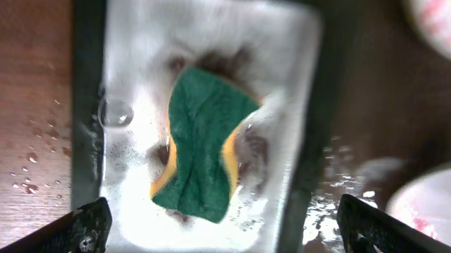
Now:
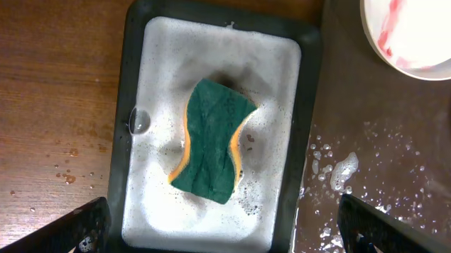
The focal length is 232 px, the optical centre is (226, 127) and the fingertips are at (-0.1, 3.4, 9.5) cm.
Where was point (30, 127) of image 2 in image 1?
out of view
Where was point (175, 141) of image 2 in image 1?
[158, 143]
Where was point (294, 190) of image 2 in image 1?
[302, 205]
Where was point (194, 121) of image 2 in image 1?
[179, 123]
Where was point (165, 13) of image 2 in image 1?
out of view
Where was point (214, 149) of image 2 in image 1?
[203, 159]
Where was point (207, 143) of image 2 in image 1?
[196, 150]
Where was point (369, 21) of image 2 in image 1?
out of view
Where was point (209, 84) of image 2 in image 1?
[196, 75]
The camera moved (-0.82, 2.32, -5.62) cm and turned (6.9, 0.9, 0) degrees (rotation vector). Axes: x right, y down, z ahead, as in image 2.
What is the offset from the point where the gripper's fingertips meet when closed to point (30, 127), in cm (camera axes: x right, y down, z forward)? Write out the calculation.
Match in image 1: out of view, so can't triangulate
Depth ≈ 24.8 cm
Right of the camera ≈ -21.3 cm
Down from the camera ≈ 0.0 cm
Offset = (right, down, depth) − fingertips = (-21.3, 0.0, 24.8) − (-0.1, 3.4, 9.5) = (-21.2, -3.4, 15.3) cm
Between the fingers? no
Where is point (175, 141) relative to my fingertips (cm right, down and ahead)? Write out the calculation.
Match in image 1: (158, 143)
Lens distortion: small
With the camera's turn undone = (158, 143) rotated by (-6.9, -0.9, 0) degrees = (153, 172)
Shift in y = 172 − 141 = 31 px
Pixels from centre = 172 − 127 = 45 px
Depth = (focal length × move down − pixels from centre × move ahead) / shift = (232 × 2.32 − 45 × (-5.62)) / 31 = (538.24 − (-252.9)) / 31 = 791.14 / 31 = 25.5 cm
Right of the camera = (x − centre x) × depth / focal length = (175 − 226) × 25.5 / 232 = -5.6 cm
Down from the camera = (y − centre y) × depth / focal length = (141 − 127) × 25.5 / 232 = 1.5 cm
Offset = (right, down, depth) − fingertips = (-5.6, 1.5, 25.5) − (-0.1, 3.4, 9.5) = (-5.5, -1.9, 16.0) cm
Between the fingers? no
